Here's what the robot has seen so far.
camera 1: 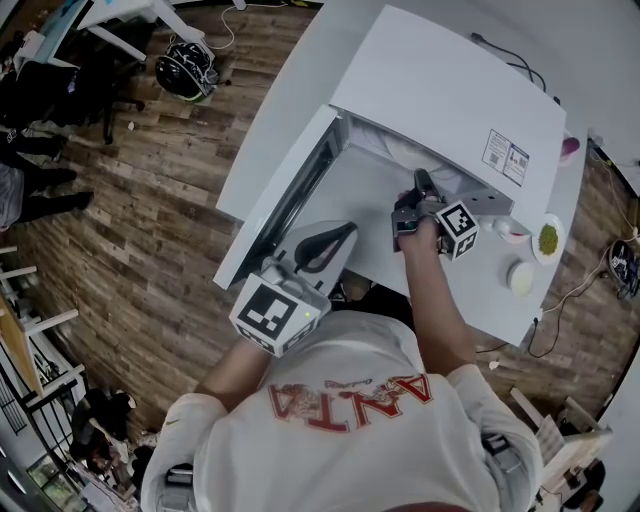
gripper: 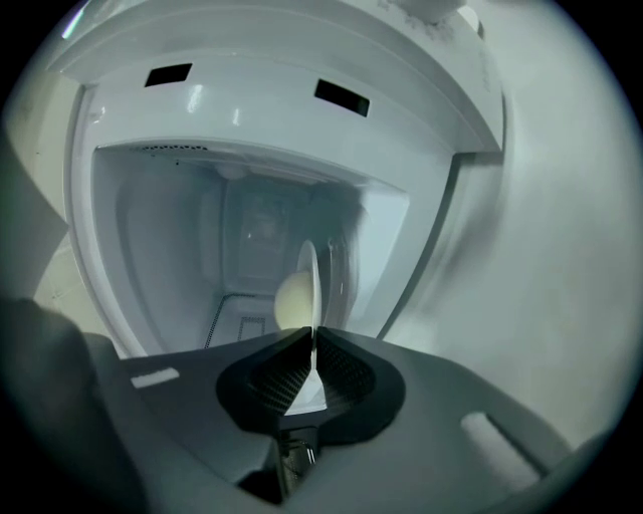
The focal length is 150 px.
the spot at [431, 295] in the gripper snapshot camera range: 10.6 cm
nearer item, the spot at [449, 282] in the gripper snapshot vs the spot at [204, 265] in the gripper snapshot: the spot at [449, 282] in the gripper snapshot
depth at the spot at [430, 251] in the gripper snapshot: 10.9 cm
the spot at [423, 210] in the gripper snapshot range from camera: 8.3 cm
